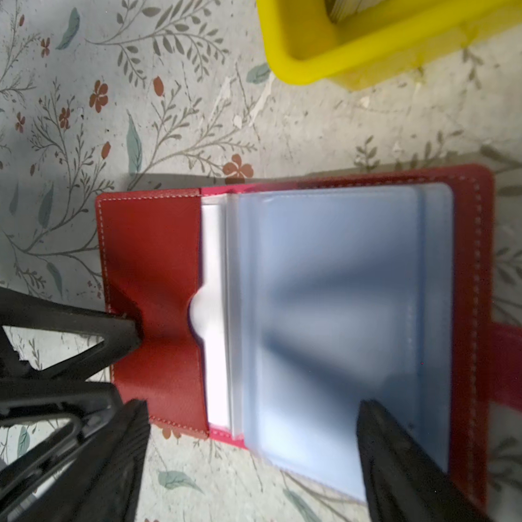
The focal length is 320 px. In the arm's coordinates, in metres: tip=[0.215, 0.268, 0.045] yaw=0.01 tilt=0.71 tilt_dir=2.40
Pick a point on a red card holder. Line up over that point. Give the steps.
Red card holder: at (149, 223)
Spot straight below the gripper: (288, 383)
Offset right in the image ~ -0.068 m
Offset up in the image ~ 0.056 m
Image right, in the arm's axes = (cos(yaw), sin(yaw)) = (cos(0.01), sin(0.01)) = (1.000, 0.010)
Image up, in the arm's axes = (-sin(yaw), cos(yaw)) = (-0.010, 1.000)
Move = offset right * image right + offset up * image up = -0.068 * (1.000, 0.010) + 0.056 * (-0.010, 1.000) = (-0.069, 0.055) m
New position = tip + move = (0.215, 0.268) + (-0.069, 0.055) = (0.146, 0.323) m
Distance to move = sqrt((-0.069)**2 + 0.055**2) = 0.088 m
Already lined up (within 0.02 m)? 0.088 >= 0.02, so no
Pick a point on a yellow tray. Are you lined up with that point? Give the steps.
Yellow tray: at (368, 54)
Spot straight below the gripper: (288, 383)
Offset right in the image ~ 0.036 m
Offset up in the image ~ 0.087 m
Image right, in the arm's axes = (cos(yaw), sin(yaw)) = (cos(0.01), sin(0.01)) = (1.000, 0.010)
Image up, in the arm's axes = (-sin(yaw), cos(yaw)) = (-0.010, 1.000)
Move = offset right * image right + offset up * image up = 0.036 * (1.000, 0.010) + 0.087 * (-0.010, 1.000) = (0.035, 0.087) m
New position = tip + move = (0.215, 0.268) + (0.035, 0.087) = (0.250, 0.355) m
Distance to move = sqrt(0.035**2 + 0.087**2) = 0.094 m
Lined up (within 0.02 m)? 0.094 >= 0.02, so no
